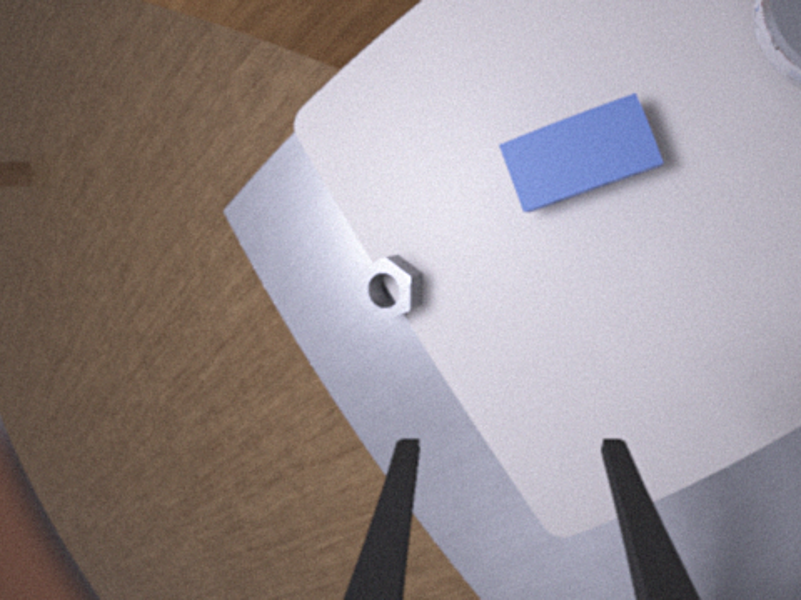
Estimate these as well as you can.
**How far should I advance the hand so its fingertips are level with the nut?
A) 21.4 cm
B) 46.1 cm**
A)

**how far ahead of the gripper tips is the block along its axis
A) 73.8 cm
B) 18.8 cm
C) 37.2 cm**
B)

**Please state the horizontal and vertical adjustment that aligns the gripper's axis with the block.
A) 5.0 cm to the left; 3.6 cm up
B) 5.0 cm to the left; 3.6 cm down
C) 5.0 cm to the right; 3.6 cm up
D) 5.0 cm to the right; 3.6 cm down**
C)

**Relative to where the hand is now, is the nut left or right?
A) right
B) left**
B)

